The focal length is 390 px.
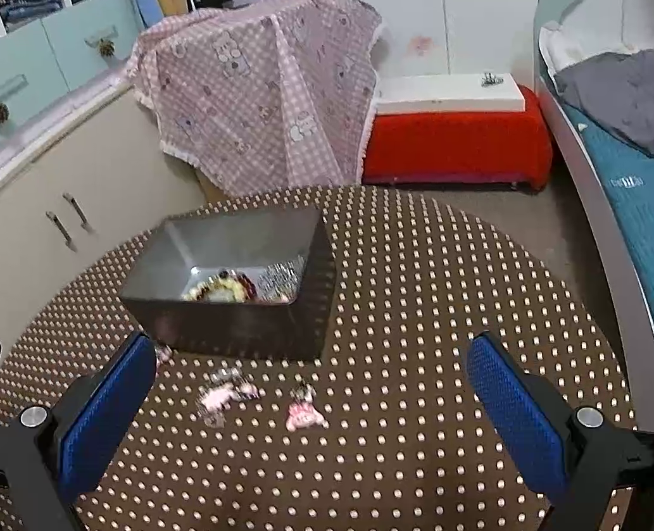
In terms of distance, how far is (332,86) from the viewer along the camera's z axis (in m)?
1.12

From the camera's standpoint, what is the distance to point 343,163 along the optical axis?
116.5cm

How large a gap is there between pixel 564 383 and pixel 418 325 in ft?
0.37

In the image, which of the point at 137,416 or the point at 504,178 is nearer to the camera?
the point at 137,416

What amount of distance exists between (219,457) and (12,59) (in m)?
0.99

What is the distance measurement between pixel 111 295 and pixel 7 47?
0.80 m

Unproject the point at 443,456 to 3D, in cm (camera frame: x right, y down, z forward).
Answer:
(6.9, 11.3, 20.4)

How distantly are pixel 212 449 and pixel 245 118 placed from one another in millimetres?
927

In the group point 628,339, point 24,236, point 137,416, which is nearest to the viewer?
point 137,416

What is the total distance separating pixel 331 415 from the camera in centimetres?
23.8

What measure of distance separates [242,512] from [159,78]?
3.603ft

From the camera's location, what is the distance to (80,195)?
0.81 metres

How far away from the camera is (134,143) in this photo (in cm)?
96.9

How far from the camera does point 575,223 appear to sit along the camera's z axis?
121.2 cm

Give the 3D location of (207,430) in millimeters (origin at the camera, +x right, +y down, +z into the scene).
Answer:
(-79, 114, 242)

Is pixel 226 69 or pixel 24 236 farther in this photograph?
pixel 226 69

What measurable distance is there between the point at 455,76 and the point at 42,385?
1.61 meters

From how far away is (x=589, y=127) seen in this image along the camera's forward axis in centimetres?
89.3

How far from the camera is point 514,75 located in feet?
4.41

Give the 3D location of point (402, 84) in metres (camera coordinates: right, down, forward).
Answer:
(0.305, -0.707, 1.409)

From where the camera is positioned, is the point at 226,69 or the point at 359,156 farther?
the point at 359,156

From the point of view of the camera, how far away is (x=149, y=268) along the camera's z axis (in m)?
0.29

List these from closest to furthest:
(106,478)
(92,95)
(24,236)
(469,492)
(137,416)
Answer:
(469,492) < (106,478) < (137,416) < (24,236) < (92,95)
